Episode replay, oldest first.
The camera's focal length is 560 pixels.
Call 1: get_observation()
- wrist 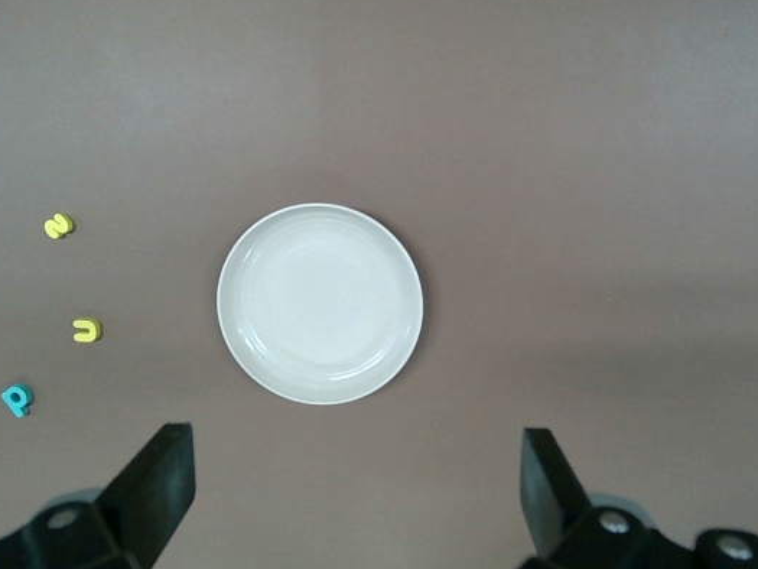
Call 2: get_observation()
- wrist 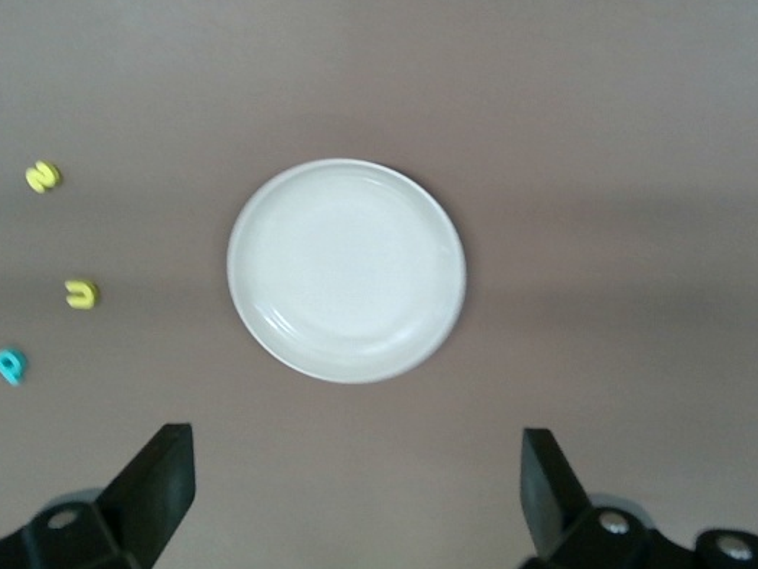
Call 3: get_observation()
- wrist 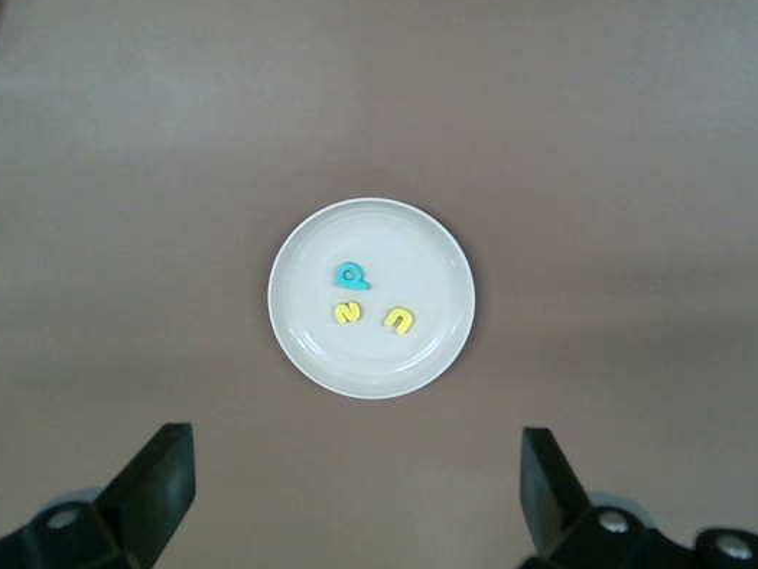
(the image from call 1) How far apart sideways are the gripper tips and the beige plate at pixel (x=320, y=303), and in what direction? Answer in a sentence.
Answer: Lining my fingers up with the beige plate at pixel (x=320, y=303) takes a sideways move of 0.064m left.
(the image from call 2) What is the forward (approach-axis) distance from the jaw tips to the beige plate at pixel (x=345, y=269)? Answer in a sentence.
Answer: Moving straight along its axis, the tool tip reaches the level of the beige plate at pixel (x=345, y=269) after 0.326m.
